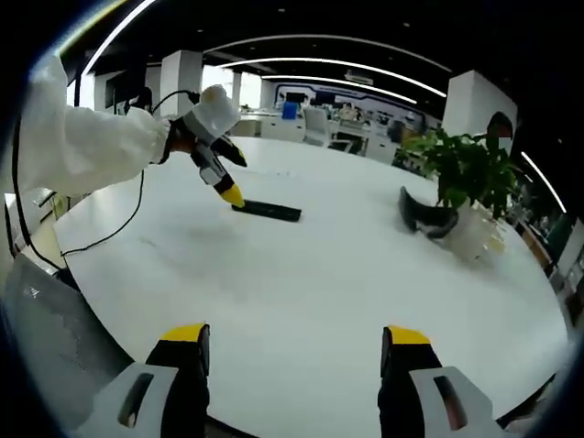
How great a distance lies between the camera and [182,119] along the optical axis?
9.02 inches

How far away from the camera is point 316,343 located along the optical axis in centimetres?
18.9

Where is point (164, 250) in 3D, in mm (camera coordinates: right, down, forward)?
(-224, 51, 283)

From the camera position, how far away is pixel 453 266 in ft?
1.034

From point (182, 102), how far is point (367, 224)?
166.58 inches

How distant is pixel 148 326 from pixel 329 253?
0.305 meters

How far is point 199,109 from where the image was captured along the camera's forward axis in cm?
21.5

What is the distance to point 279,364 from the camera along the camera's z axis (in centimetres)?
16.3

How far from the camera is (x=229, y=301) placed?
0.226m

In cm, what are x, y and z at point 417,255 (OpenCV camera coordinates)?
(26.3, 7.1, 33.8)

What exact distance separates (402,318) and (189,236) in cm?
38.2

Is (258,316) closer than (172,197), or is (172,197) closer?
(258,316)

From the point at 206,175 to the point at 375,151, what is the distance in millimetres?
2527

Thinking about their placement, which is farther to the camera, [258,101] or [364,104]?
[258,101]

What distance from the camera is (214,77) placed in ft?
11.882

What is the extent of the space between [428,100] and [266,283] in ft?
20.235

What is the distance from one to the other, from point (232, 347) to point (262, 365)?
4.0cm

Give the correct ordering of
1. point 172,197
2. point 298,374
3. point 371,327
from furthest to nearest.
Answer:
point 172,197 → point 371,327 → point 298,374

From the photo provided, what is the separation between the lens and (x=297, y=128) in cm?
245.2

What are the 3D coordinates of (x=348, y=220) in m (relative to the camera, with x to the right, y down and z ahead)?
(0.127, 0.002, 0.422)

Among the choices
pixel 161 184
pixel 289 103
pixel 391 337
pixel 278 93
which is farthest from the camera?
pixel 278 93

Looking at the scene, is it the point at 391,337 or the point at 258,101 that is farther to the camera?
the point at 258,101

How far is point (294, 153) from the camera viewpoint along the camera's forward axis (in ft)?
2.885
